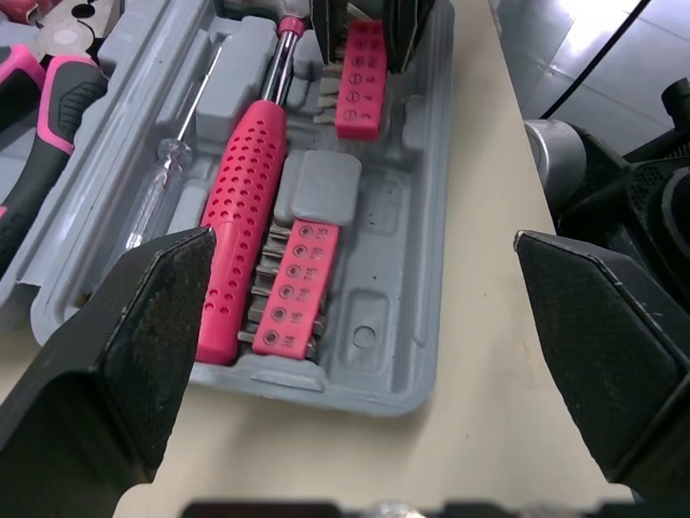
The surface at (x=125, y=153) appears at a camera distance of 14.3 centimeters.
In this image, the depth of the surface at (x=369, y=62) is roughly 16.0 centimeters.
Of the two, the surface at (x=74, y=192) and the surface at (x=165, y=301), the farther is the surface at (x=74, y=192).
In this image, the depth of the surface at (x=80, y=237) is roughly 12.7 centimeters.
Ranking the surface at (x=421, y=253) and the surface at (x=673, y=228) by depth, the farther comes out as the surface at (x=673, y=228).
